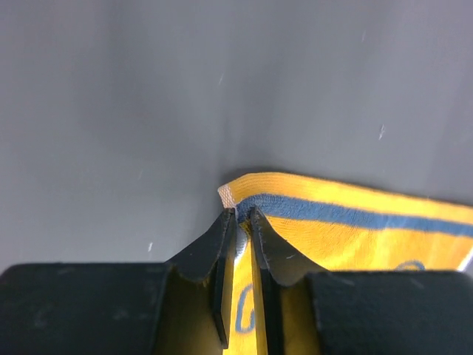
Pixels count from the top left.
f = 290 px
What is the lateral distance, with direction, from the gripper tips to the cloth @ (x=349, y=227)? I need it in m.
Right: 0.072 m.

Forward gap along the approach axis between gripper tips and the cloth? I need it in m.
0.018 m.

